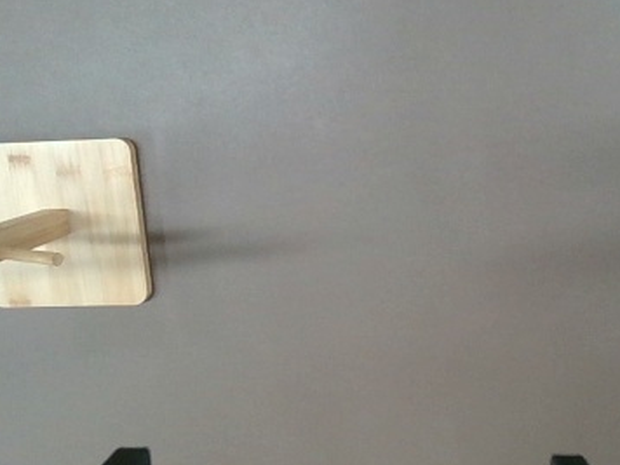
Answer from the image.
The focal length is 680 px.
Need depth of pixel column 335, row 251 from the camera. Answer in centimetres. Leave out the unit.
63.9
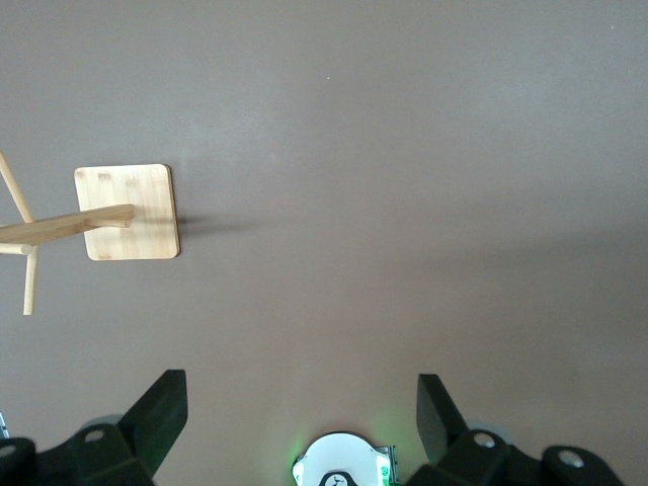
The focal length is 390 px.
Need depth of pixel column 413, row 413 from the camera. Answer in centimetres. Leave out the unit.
72.9
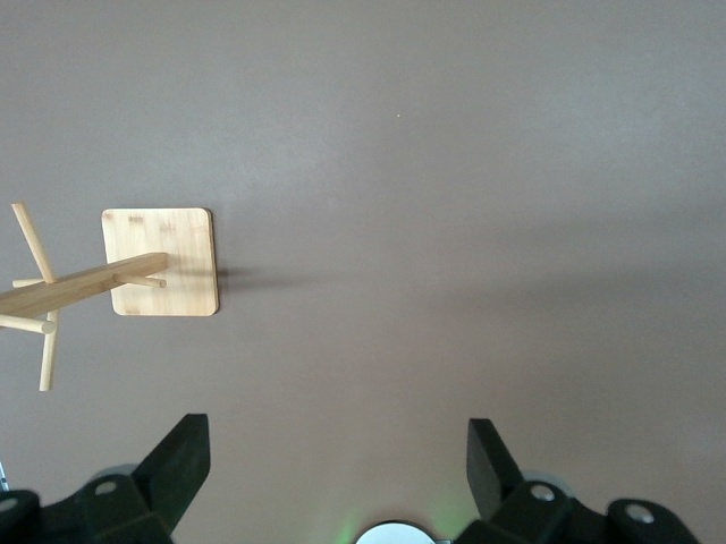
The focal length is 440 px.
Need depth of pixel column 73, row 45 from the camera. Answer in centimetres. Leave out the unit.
59.9
